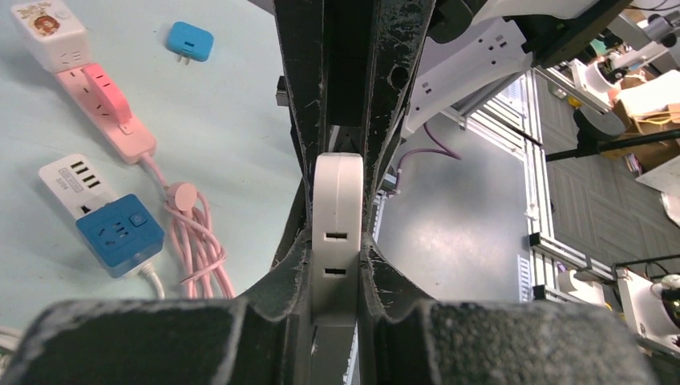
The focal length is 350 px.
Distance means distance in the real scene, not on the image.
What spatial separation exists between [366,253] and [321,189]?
26mm

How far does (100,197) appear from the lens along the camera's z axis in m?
0.408

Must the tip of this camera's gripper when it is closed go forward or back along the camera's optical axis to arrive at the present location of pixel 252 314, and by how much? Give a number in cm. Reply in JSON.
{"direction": "back", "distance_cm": 11.5}

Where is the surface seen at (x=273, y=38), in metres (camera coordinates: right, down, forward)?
(-0.137, -0.305, 0.678)

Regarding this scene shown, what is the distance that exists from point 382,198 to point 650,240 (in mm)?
3128

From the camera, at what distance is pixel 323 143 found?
161mm

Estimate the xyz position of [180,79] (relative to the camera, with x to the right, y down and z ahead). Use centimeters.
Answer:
(-26.0, -18.3, 55.1)

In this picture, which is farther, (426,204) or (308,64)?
(426,204)

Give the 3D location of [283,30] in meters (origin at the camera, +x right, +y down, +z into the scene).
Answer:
(-0.024, -0.067, 0.141)

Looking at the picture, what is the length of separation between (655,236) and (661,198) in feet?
1.915

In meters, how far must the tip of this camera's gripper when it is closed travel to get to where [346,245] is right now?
0.034

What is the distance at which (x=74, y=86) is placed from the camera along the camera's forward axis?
44.7cm

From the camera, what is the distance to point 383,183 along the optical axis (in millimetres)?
640

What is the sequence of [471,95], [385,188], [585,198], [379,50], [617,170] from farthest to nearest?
[617,170], [585,198], [471,95], [385,188], [379,50]

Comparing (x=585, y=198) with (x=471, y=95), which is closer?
(x=471, y=95)

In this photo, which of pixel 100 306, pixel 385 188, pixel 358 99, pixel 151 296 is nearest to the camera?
pixel 100 306

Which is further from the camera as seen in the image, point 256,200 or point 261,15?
point 261,15

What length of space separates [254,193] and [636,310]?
36.69 inches

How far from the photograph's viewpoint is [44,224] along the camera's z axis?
1.304 ft

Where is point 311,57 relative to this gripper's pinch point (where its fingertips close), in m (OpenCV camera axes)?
(-0.011, -0.076, -0.004)

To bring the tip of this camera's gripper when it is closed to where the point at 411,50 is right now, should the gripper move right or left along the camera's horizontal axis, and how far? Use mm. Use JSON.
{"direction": "right", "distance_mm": 30}

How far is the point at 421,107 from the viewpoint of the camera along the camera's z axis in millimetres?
475

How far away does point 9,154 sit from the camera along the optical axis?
16.15 inches

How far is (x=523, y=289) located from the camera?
70.6 cm

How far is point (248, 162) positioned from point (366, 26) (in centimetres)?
42.2

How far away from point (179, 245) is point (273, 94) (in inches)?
12.50

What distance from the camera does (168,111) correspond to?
52.1 cm
